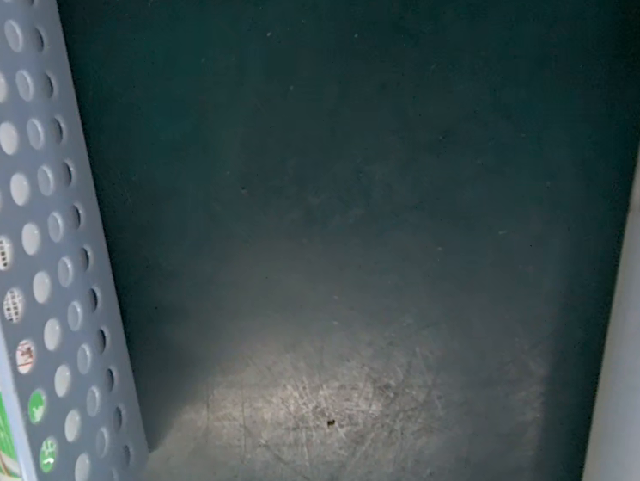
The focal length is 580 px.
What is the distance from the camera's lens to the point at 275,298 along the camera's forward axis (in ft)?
0.725

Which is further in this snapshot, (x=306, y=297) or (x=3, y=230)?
(x=306, y=297)

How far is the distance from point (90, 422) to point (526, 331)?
0.148 m

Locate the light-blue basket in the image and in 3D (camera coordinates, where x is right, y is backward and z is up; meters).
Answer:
(14,167), at (-0.088, -0.152, 0.020)

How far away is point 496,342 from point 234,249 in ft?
0.305

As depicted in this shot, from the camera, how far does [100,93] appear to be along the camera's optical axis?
0.208 m

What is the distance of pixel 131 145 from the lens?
0.212 metres

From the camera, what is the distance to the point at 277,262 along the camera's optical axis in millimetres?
218

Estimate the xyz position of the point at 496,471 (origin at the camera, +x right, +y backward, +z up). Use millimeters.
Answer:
(58, -229, -75)

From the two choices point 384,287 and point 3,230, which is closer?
point 3,230

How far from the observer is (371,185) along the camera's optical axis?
210 mm

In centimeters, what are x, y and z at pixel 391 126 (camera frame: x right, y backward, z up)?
(2.1, -20.6, 3.5)

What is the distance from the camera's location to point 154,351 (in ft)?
0.749

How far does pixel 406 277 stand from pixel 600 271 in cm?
5.6

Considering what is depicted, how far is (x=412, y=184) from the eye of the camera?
0.209 metres

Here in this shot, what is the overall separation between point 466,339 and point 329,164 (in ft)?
0.238

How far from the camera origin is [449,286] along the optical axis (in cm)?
21.6
